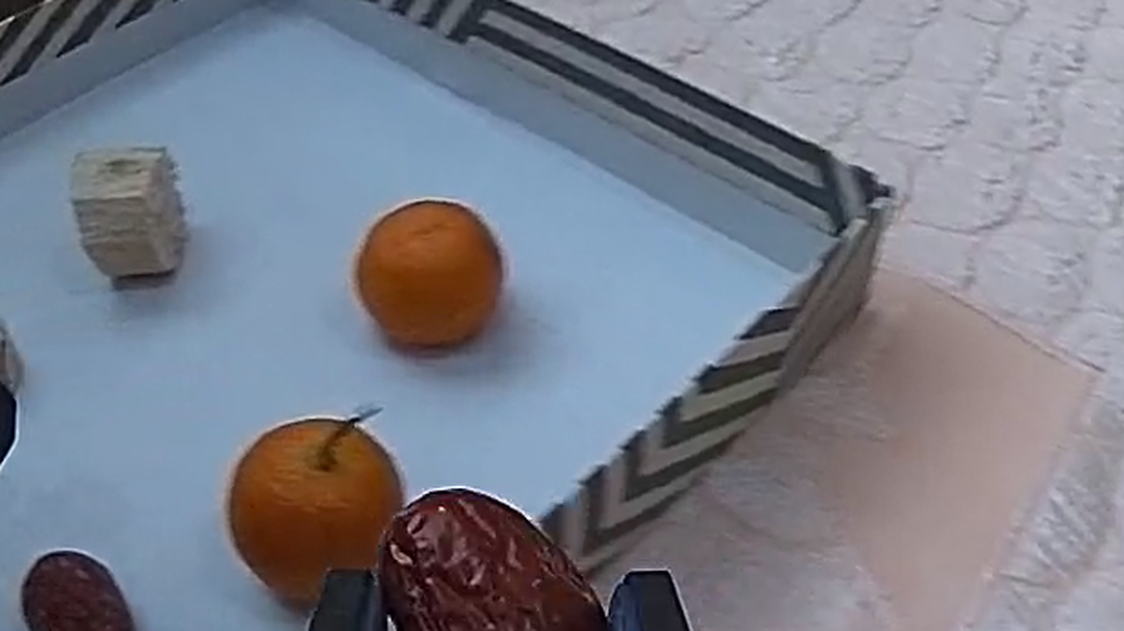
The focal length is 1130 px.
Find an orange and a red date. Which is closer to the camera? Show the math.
Orange: at (430, 273), depth ≈ 23.5 cm
Red date: at (501, 620), depth ≈ 11.4 cm
Depths: 11.4 < 23.5
Closer: red date
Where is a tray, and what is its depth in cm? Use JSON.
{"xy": [318, 75], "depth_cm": 32.9}
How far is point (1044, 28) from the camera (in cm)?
35.4
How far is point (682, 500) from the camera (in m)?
0.22
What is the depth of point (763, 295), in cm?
25.8
